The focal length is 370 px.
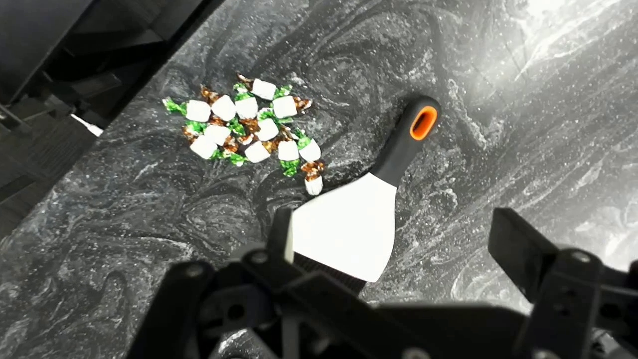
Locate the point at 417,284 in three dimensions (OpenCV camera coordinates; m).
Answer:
(0.130, 0.141, 0.497)

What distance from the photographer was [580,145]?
0.446m

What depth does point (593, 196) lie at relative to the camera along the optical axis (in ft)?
1.567

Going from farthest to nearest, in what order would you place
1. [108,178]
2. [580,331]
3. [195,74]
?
[108,178]
[195,74]
[580,331]

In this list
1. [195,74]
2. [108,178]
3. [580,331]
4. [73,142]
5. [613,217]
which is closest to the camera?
[580,331]

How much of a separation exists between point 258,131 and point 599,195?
1.461 ft

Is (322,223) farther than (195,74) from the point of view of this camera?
Yes

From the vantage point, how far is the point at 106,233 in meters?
0.410

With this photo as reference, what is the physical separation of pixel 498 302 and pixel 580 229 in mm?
150

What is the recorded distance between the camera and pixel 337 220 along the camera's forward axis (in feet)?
1.370

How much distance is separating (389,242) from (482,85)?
0.205 m

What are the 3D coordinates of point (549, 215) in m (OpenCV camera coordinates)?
(0.298, 0.045, 0.481)

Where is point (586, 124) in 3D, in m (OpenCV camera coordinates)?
(0.314, -0.067, 0.435)

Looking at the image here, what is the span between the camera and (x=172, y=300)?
9.4cm

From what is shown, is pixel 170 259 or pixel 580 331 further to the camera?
pixel 170 259

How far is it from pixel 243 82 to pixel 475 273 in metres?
0.391

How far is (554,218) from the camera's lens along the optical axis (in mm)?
484

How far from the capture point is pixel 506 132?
0.425m

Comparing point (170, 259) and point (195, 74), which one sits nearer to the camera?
point (195, 74)

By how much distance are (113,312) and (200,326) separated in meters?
0.445

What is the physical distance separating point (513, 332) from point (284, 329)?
5.6cm

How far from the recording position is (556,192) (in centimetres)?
46.8

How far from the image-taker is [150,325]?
86 millimetres
